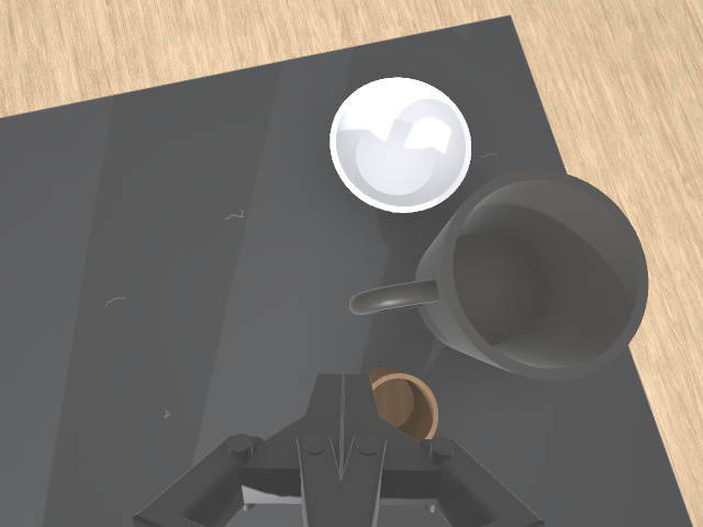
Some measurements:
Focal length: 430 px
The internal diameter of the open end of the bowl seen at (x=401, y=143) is 7.4 centimeters.
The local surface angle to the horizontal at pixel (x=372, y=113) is 48°.
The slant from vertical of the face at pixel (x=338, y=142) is 29°.
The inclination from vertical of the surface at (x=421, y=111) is 40°.
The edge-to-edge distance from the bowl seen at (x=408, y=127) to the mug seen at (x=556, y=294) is 1.3 centimeters.
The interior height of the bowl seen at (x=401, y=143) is 1.9 centimeters.
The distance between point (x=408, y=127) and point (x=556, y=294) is 13.0 centimeters.
